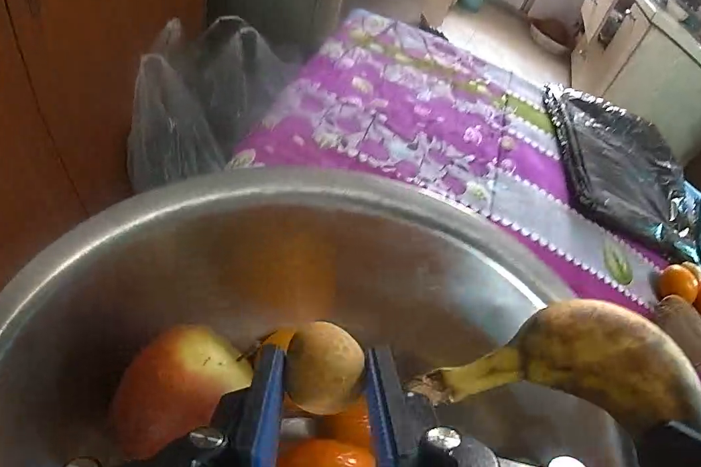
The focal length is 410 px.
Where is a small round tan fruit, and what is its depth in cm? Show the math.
Position in the image: (324, 363)
Opposite edges: (318, 414), (329, 323)
Span in pixels = √((329 − 318)² + (414 − 323)²) = 92 px
True span ≈ 2.7 cm
Depth = focal length × true span ÷ span in pixels = 410 × 2.7 ÷ 92 = 12.0 cm
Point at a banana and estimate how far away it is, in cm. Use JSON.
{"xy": [595, 351], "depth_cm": 9.7}
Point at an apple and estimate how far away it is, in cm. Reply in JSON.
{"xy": [175, 381], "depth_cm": 13.7}
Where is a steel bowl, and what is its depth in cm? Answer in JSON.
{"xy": [252, 251], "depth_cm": 17.4}
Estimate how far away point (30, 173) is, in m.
0.539
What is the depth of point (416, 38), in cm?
41.1
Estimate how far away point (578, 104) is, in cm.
39.0
